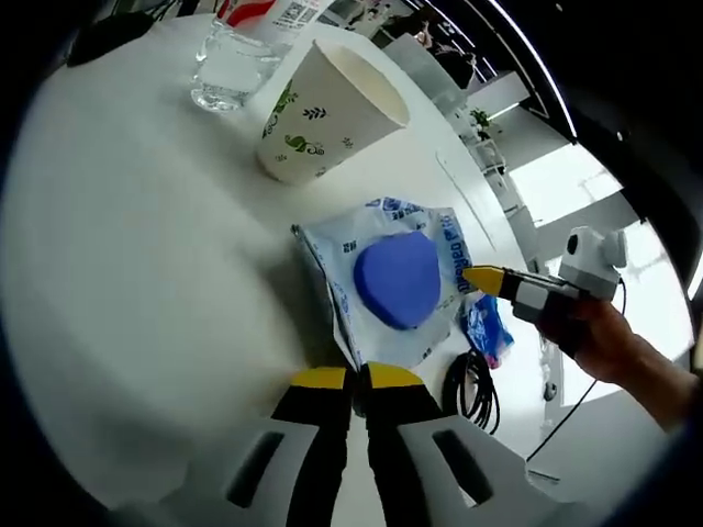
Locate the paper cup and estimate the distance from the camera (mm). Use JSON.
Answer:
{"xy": [325, 110], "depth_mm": 88}

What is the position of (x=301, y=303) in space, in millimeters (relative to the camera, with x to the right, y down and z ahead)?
(-31, 23, 122)

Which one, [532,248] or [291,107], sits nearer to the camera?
[291,107]

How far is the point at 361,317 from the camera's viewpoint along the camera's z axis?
14.1 centimetres

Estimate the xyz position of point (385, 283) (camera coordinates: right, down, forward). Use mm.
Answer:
(18, 15, 156)

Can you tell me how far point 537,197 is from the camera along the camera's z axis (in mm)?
2889

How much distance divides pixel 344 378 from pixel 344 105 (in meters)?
0.12

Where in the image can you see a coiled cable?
(470,387)

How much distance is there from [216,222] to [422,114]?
58.3 centimetres

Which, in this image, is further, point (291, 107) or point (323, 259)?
point (323, 259)

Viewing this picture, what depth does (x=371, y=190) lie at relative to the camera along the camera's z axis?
0.20m

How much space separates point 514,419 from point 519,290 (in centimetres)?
43.0

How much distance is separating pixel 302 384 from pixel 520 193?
434.0 centimetres

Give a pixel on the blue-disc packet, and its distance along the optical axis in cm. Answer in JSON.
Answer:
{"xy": [387, 280], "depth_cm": 15.8}

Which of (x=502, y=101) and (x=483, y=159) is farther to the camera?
(x=502, y=101)

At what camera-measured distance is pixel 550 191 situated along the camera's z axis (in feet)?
8.87

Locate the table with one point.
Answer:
[143,275]

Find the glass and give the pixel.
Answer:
(229, 68)

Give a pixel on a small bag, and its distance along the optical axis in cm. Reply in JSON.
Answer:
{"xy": [483, 326], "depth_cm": 27.7}

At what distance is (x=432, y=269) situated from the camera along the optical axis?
19.9cm

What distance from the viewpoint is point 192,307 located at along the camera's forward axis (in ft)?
0.27

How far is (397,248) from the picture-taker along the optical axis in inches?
6.95

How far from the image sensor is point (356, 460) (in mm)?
106
